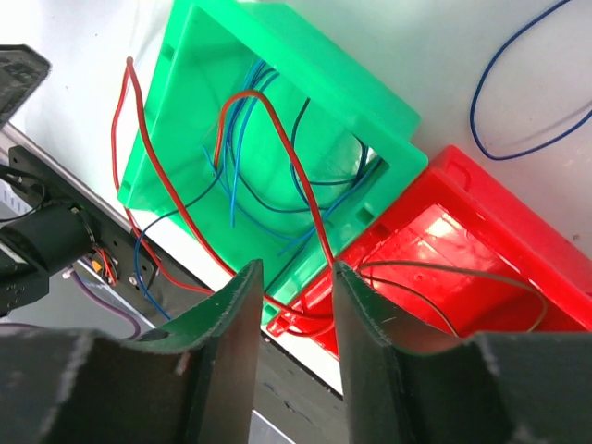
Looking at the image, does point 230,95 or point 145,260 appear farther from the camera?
point 145,260

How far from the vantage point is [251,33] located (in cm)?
13.8

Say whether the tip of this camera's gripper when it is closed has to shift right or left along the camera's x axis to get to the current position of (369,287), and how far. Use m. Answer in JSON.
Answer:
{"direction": "right", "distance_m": 0.023}

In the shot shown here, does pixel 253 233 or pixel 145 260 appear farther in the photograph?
pixel 145 260

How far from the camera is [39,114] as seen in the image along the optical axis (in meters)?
0.342

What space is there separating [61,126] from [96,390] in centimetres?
37.3

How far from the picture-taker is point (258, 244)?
277 millimetres

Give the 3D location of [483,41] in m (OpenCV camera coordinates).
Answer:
(0.090, -0.086, 0.172)

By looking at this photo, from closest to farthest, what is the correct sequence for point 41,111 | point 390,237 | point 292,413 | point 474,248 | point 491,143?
point 390,237
point 491,143
point 474,248
point 41,111
point 292,413

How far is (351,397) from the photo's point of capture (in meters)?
0.113

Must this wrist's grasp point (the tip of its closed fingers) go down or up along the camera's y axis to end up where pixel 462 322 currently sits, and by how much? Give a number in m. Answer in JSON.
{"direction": "down", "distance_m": 0.055}

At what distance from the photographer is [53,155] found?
363mm

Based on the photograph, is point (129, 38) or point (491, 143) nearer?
point (491, 143)

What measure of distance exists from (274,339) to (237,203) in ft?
0.489

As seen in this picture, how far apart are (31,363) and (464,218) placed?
13.6 cm

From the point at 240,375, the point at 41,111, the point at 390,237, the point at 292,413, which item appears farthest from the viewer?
the point at 292,413

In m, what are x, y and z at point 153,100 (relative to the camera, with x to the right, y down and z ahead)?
(-0.069, -0.057, 0.172)

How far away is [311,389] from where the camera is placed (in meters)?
0.360

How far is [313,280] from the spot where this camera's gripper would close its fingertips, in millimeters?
40

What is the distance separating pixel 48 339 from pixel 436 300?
0.826 feet

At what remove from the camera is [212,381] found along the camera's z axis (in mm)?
74

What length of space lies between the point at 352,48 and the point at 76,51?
0.227 meters

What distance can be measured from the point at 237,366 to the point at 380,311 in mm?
44

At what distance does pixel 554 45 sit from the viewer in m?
0.161

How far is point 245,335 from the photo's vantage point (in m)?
0.115

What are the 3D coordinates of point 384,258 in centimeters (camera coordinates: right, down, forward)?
(6.1, 2.7, 25.0)

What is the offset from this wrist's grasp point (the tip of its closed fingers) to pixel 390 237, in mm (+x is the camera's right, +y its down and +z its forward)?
(41, -9, 4)
